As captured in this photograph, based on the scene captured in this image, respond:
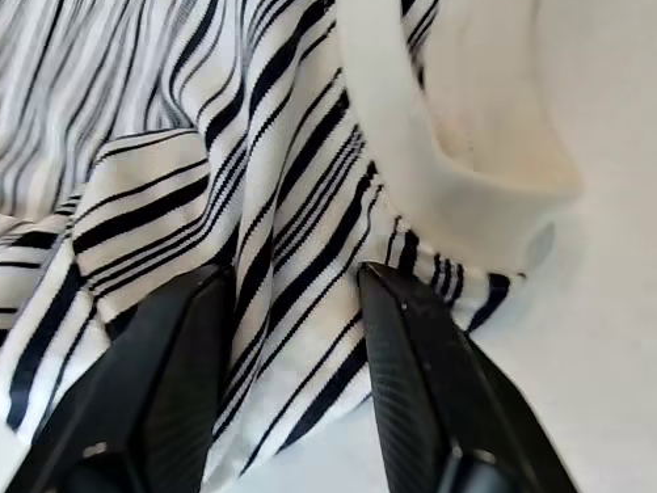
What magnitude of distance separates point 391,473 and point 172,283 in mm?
58

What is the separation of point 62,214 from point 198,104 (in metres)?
0.05

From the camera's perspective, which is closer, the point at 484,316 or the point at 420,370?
the point at 420,370

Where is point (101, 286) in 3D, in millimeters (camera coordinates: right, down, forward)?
(-57, 10, 97)

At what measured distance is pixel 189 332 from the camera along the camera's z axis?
0.07m

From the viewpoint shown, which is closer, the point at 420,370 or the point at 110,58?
the point at 420,370

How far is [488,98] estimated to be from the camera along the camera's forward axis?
10.6 cm

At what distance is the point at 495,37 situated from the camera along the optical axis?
0.11m

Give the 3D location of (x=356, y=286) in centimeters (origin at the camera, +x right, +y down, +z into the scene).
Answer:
(0.7, 1.0, 9.8)

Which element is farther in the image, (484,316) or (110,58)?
(110,58)

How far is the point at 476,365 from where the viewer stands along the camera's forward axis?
0.06 meters

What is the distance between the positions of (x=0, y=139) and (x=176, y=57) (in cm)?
7.7

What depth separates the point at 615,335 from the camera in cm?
9.9

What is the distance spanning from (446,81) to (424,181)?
29 mm

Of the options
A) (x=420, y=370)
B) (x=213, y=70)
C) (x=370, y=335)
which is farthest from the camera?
(x=213, y=70)

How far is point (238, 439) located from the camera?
0.323ft

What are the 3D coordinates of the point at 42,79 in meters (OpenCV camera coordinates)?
(-0.109, -0.064, 0.148)

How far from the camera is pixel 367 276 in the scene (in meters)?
0.09

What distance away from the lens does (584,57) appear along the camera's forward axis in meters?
0.11

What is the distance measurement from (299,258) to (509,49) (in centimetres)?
7.6

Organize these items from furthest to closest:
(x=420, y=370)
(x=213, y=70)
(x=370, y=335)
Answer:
(x=213, y=70)
(x=370, y=335)
(x=420, y=370)

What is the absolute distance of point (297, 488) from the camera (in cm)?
10.5

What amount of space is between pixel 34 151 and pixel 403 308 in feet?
0.46
